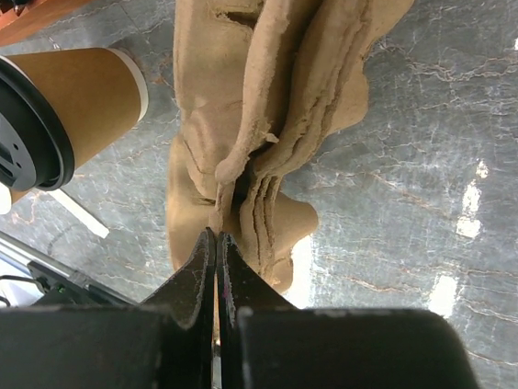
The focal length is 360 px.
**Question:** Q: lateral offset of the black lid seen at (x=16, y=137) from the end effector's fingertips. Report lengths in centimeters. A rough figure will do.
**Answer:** left by 11

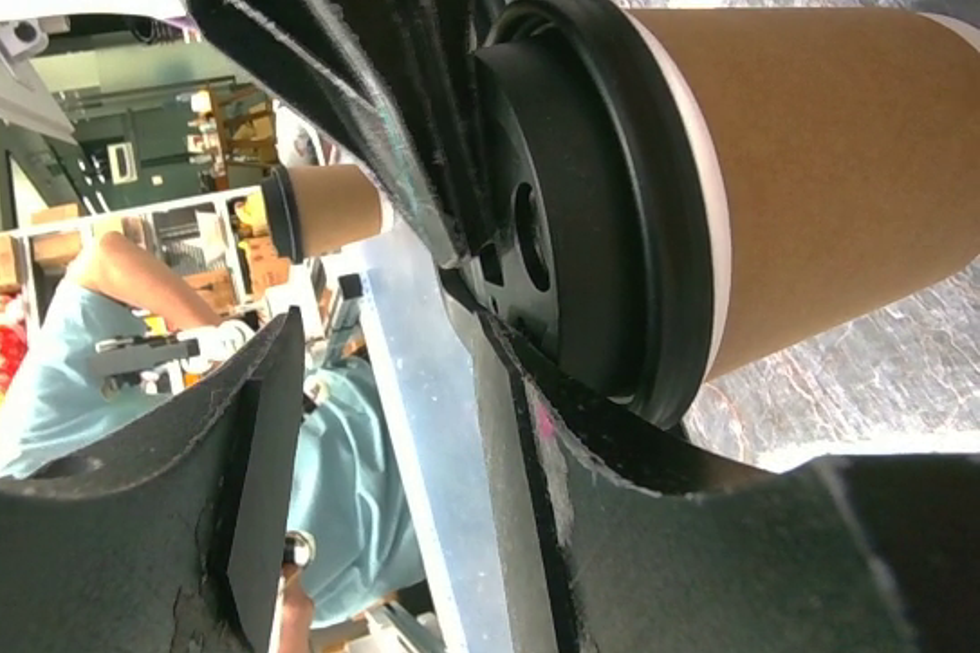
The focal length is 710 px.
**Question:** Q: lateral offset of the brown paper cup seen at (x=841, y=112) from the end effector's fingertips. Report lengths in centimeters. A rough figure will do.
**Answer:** right by 7

